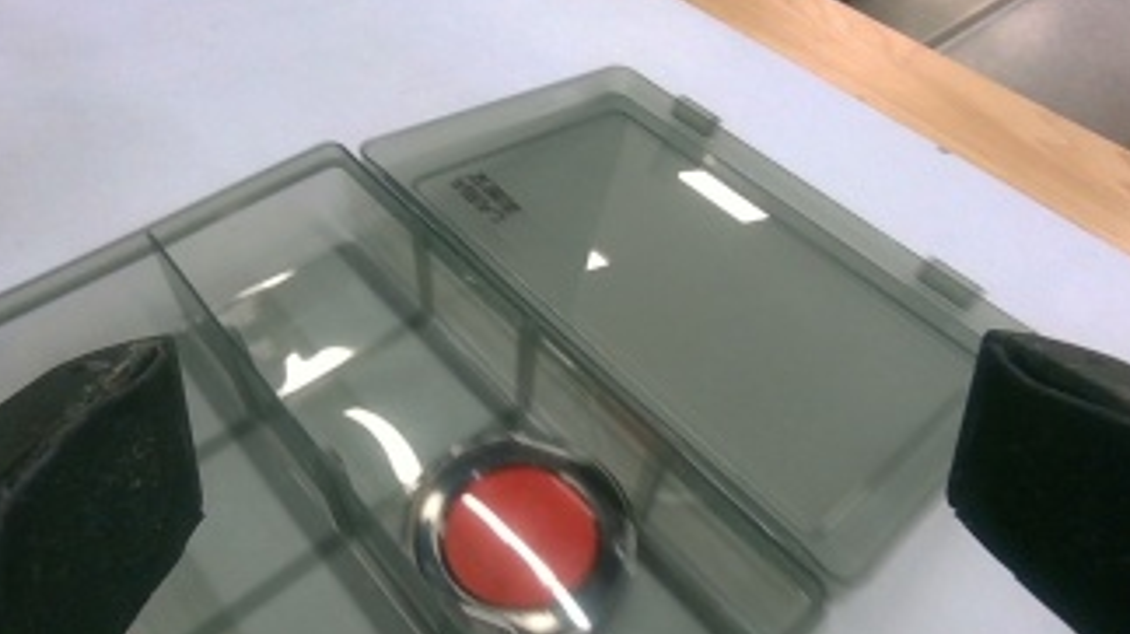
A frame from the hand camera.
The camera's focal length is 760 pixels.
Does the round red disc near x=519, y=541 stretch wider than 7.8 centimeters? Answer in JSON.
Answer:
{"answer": false}
